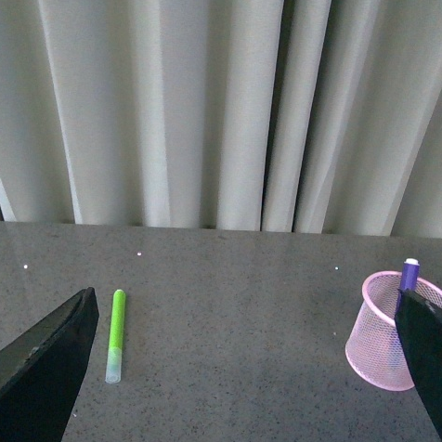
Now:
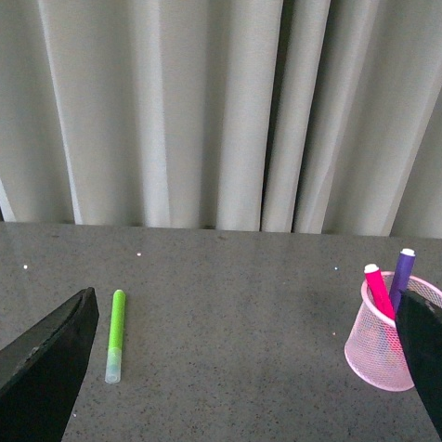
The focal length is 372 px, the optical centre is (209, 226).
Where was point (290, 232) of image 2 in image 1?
[290, 232]
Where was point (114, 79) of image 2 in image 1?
[115, 78]
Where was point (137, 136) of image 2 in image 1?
[138, 135]
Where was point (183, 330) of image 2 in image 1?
[183, 329]
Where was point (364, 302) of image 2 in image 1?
[365, 301]
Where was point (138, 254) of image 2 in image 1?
[139, 254]
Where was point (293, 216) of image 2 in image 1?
[294, 216]
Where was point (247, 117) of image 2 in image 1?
[248, 117]
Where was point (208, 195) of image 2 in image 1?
[208, 195]
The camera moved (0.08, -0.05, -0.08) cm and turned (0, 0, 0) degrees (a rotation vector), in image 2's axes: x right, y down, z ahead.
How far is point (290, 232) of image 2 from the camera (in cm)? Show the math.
Match in image 1: (290, 232)
Lens distortion: small
Without the rotation = (290, 232) rotated by (0, 0, 0) degrees = (290, 232)
Shift in x = 290 - 290 = 0 px, too small to triangulate
Depth ≈ 67.7 cm
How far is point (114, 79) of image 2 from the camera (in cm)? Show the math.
Match in image 1: (115, 78)
Lens distortion: small
Without the rotation = (115, 78) rotated by (0, 0, 0) degrees = (115, 78)
Shift in x = 115 - 114 = 1 px, too small to triangulate
Depth ≈ 55.5 cm
